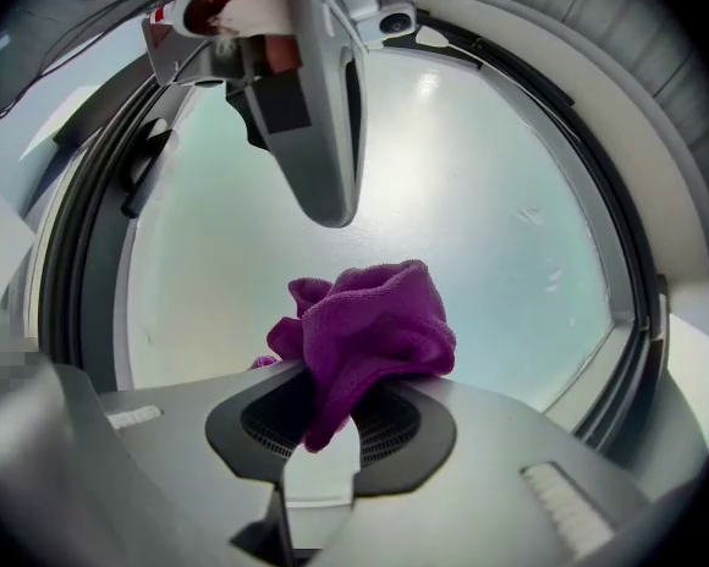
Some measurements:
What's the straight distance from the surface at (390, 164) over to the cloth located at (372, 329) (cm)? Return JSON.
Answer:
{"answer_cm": 17.0}
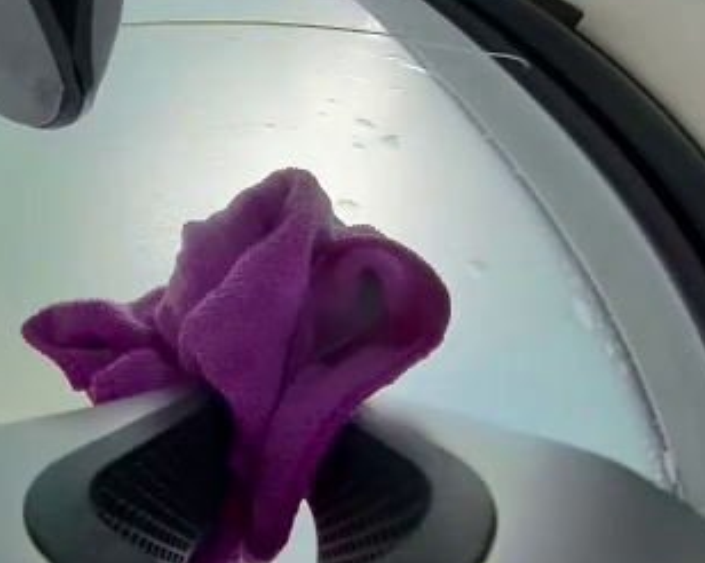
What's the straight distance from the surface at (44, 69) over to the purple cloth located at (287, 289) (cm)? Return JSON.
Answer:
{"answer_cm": 8.7}
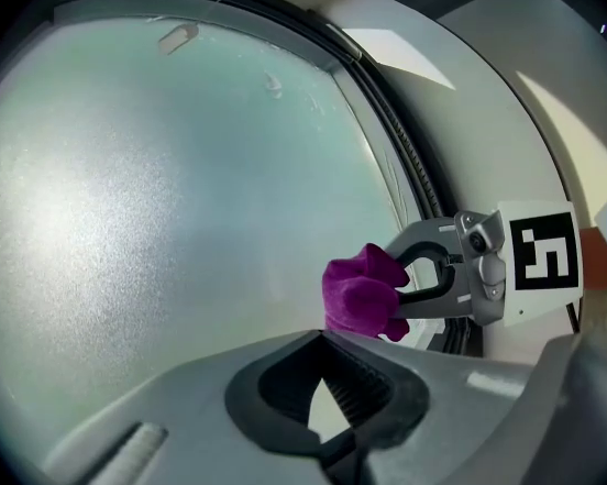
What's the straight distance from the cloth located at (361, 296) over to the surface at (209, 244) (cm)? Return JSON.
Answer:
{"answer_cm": 12.6}
